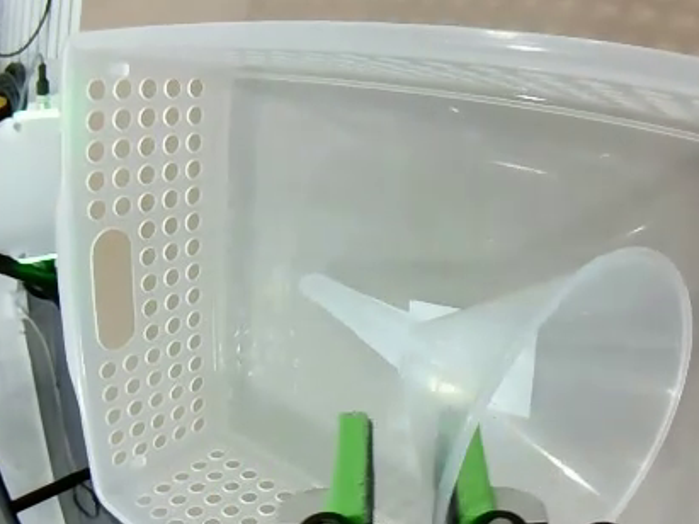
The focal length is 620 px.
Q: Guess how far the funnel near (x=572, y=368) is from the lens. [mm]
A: 192 millimeters
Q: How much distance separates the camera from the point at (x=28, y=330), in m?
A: 2.560 meters
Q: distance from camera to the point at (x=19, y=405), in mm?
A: 2600 millimeters
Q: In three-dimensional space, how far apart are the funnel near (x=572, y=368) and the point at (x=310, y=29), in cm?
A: 13.3 centimeters
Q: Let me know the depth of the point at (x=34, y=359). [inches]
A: 102.0 inches
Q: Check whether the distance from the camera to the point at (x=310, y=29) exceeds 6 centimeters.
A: Yes
